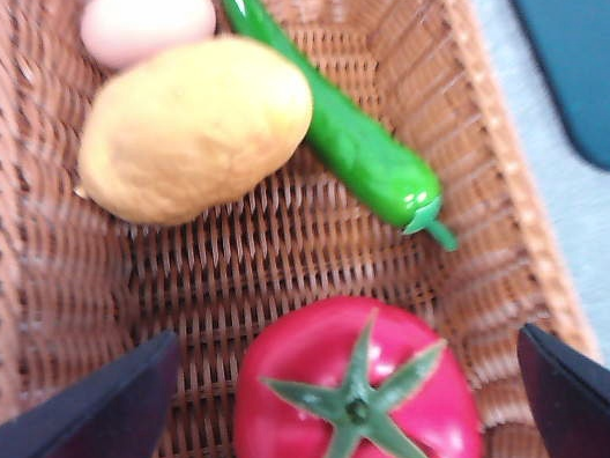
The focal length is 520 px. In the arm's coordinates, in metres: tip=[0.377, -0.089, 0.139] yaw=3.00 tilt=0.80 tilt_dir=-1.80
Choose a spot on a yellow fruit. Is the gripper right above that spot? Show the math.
Yellow fruit: at (193, 128)
Spot straight below the gripper: (344, 366)
Error right in the image ≈ -0.055 m
Error up in the image ≈ 0.084 m
Image right, in the arm's axes = (cos(yaw), sin(yaw)) = (cos(3.00), sin(3.00)) = (-0.990, 0.141)
Image up, in the arm's axes = (-sin(yaw), cos(yaw)) = (-0.141, -0.990)
Move = error right × image right + error up × image up = -0.055 × (-0.990, 0.141) + 0.084 × (-0.141, -0.990) = (0.043, -0.091) m
New position = tip + move = (0.377, -0.089) + (0.043, -0.091) = (0.420, -0.180) m
Length of the move = √(0.043² + (-0.091)²) = 0.101 m
Lined up (within 0.02 m)? 0.101 ≥ 0.02, so no
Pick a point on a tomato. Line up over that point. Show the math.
Tomato: at (359, 412)
Spot straight below the gripper: (344, 366)
Error right in the image ≈ 0.004 m
Error up in the image ≈ -0.013 m
Image right, in the arm's axes = (cos(yaw), sin(yaw)) = (cos(3.00), sin(3.00)) = (-0.990, 0.141)
Image up, in the arm's axes = (-sin(yaw), cos(yaw)) = (-0.141, -0.990)
Move = error right × image right + error up × image up = 0.004 × (-0.990, 0.141) + (-0.013) × (-0.141, -0.990) = (-0.002, 0.013) m
New position = tip + move = (0.377, -0.089) + (-0.002, 0.013) = (0.375, -0.076) m
Length of the move = √((-0.002)² + 0.013²) = 0.013 m
Lined up to begin with (within 0.02 m)? 0.013 < 0.02, so yes
